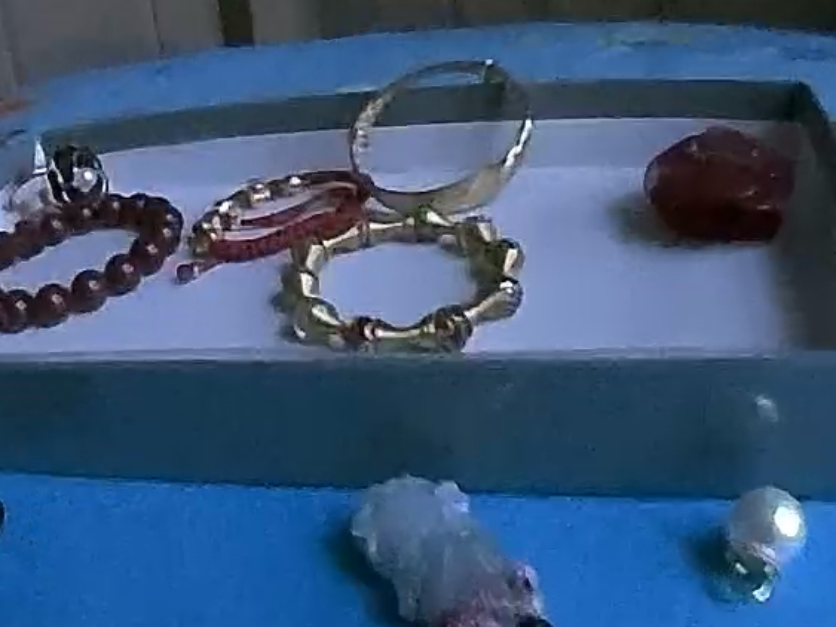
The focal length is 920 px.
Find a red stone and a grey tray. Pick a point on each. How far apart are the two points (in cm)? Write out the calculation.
Red stone: at (719, 183), depth ≈ 24.0 cm
Grey tray: at (355, 418), depth ≈ 16.8 cm
Difference across the image ≈ 10.7 cm
Depth difference = 24.0 - 16.8 = 7.2 cm
Total distance = √(difference across the image² + depth difference²) = √(10.7² + 7.2²) = 12.9 cm
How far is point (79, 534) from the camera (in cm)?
17.4
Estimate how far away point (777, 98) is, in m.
0.28
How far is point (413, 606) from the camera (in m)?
0.15
